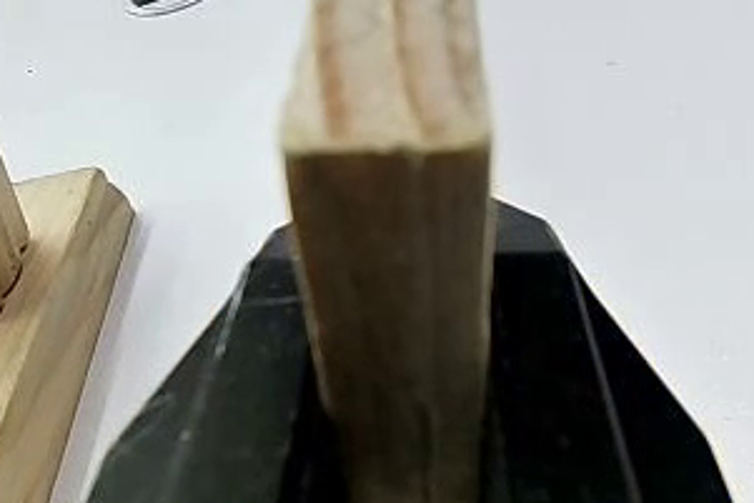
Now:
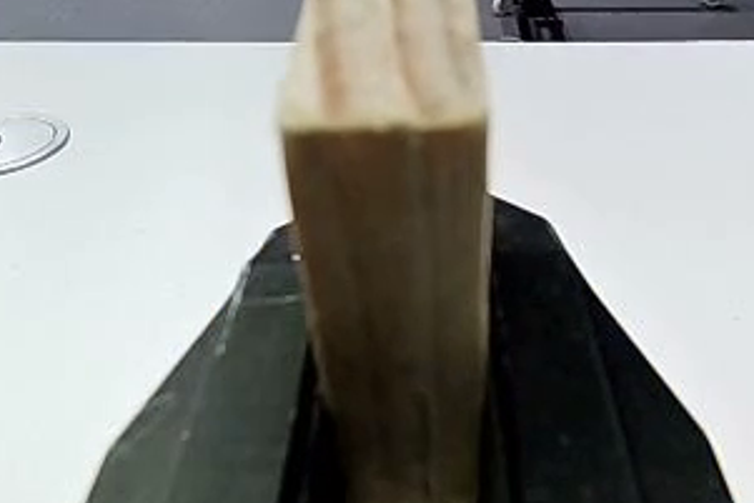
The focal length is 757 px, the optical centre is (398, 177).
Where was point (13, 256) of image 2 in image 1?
[219, 59]
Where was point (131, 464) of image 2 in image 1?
on the gripper
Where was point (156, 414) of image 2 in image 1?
on the gripper
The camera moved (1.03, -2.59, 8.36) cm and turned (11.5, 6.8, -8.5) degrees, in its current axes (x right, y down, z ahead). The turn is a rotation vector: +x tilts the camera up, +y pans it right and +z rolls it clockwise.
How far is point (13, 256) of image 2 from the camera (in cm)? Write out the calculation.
Same point in image 1: (219, 59)
Lens distortion: small
Without the rotation = (219, 59) rotated by (-11.5, -6.8, 8.5) degrees = (133, 178)
Parallax in x = 133 - 13 = 120 px
Pixels from centre = 133 - 398 = -265 px
Depth = (focal length * move right - pixels from centre * move ahead) / parallax = (757 * 1.03 - (-265) * 8.36) / 120 = (779.71 - (-2215.4)) / 120 = 2995.11 / 120 = 25.0 cm
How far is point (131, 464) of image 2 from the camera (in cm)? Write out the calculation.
Same point in image 1: it moves with the camera, so can't triangulate
Depth by eye ~ 5.9 cm
